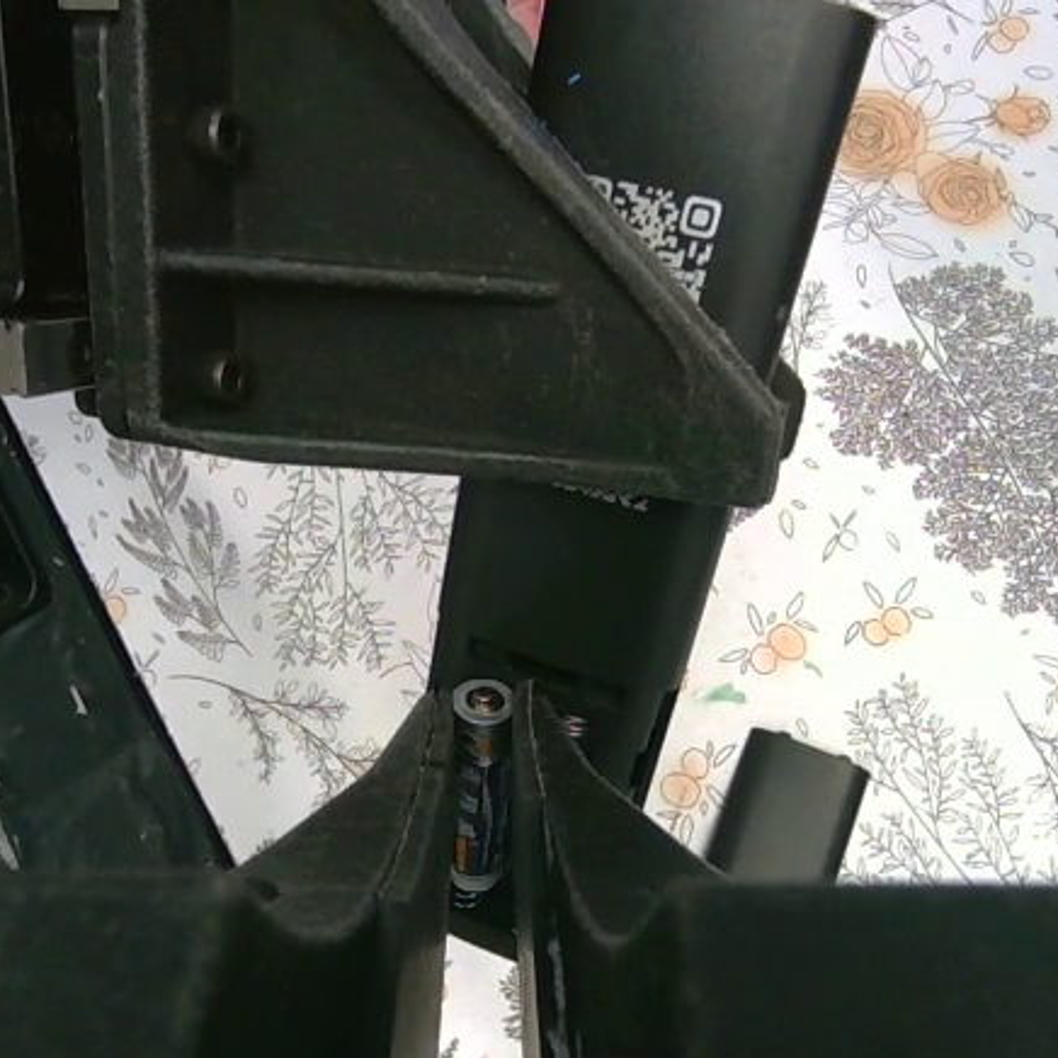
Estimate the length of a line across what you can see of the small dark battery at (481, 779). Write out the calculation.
Physical span ≈ 3.5 cm
Edges: (480, 896), (483, 681)
Span in pixels = √((483 - 480)² + (896 - 681)²) = 215 px
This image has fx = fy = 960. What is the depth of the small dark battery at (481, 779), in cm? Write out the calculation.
Depth = focal length · physical span / span in pixels = 960 · 3.5 / 215 = 15.6 cm
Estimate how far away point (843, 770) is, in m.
0.302
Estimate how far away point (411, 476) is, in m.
0.343
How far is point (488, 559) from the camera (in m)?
0.140
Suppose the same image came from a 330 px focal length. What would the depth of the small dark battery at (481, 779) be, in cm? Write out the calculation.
Depth = focal length · physical span / span in pixels = 330 · 3.5 / 215 = 5.4 cm
